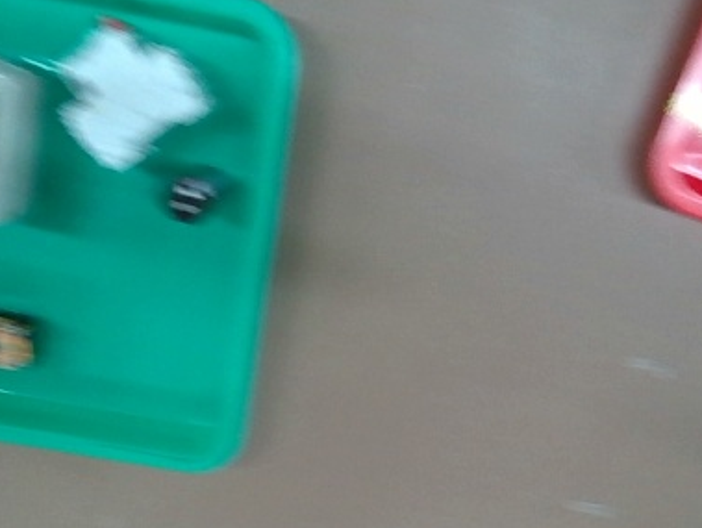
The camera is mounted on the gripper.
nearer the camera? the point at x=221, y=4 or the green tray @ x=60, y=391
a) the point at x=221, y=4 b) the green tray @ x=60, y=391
a
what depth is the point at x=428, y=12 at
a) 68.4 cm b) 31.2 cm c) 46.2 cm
c
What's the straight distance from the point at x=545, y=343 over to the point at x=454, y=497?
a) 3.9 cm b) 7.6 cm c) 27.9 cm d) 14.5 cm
d
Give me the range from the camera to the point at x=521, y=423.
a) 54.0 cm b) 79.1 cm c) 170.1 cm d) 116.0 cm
a
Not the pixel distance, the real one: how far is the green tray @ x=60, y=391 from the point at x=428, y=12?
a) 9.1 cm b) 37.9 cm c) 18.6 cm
b
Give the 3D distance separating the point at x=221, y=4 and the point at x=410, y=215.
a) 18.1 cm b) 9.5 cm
a
